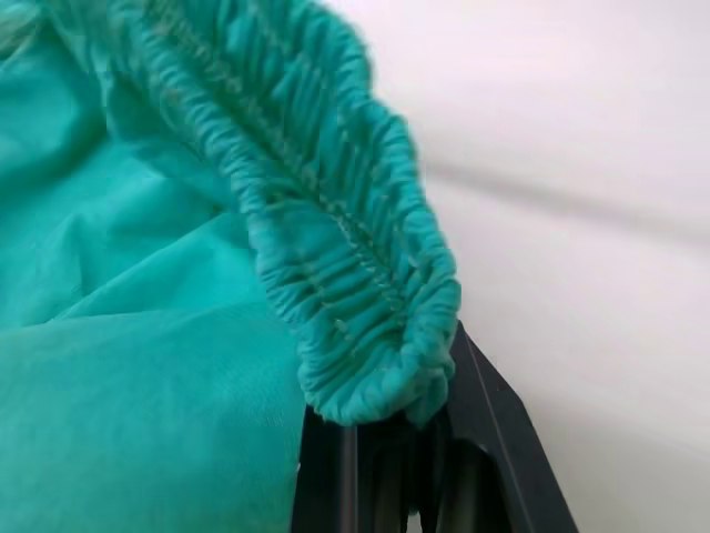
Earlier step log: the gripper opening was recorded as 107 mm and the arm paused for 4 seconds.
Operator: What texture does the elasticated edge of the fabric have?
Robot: Gathered and ribbed
Operator: How far is the point at (334, 62) to the folded waistband at (366, 323)? Give it in meters. No need to be exact.
Robot: 0.04 meters.
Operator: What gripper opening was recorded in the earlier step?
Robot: 107 mm
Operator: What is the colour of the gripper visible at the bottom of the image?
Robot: The gripper is black.
Operator: Is the folded waistband at (366, 323) nearer than 0.03 meters to the camera or not?
Robot: No.
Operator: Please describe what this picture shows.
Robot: The picture shows a close view of a teal fabric item with a gathered elastic edge, next to a black gripper and above a pale surface.
